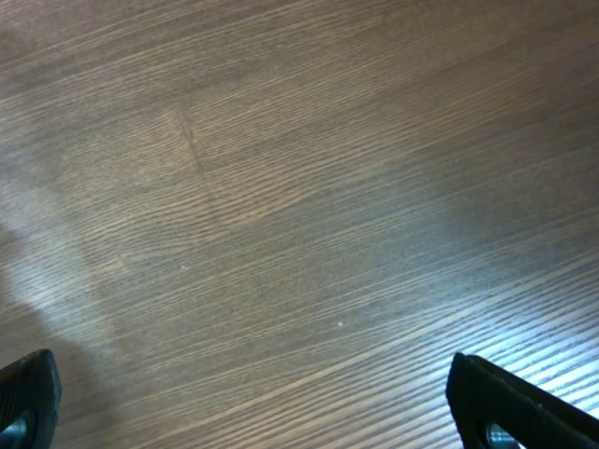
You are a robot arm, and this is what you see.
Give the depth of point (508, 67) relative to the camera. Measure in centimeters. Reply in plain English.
From the viewpoint of this photo, point (508, 67) is 32.2 cm away.

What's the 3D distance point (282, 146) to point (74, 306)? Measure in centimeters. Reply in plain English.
The vector from point (282, 146) to point (74, 306) has a length of 19.0 cm.

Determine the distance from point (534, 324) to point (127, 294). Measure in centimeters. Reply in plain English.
distance from point (534, 324) to point (127, 294) is roughly 30.1 cm

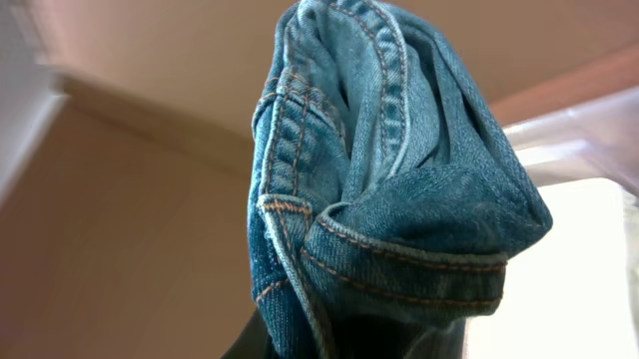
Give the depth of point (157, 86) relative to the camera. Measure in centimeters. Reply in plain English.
From the viewpoint of this photo, point (157, 86) is 81.1 cm away.

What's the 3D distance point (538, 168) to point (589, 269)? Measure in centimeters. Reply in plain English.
The vector from point (538, 168) to point (589, 269) has a length of 12.0 cm.

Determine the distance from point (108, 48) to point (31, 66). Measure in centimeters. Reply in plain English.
distance from point (108, 48) to point (31, 66) is roughly 35.0 cm

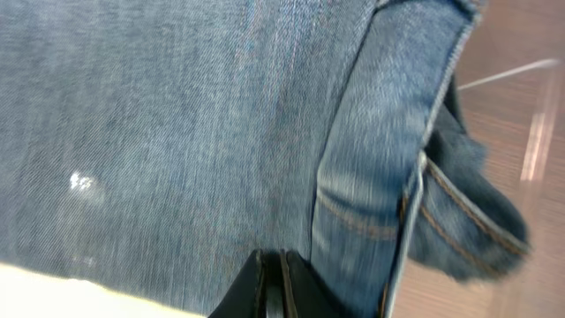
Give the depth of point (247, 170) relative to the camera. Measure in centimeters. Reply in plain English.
From the viewpoint of this photo, point (247, 170) is 17.6 cm away.

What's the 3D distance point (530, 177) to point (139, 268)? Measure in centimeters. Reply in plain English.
The vector from point (530, 177) to point (139, 268) has a length of 24.7 cm.

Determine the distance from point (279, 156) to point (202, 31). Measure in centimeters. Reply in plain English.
distance from point (279, 156) to point (202, 31) is roughly 9.6 cm

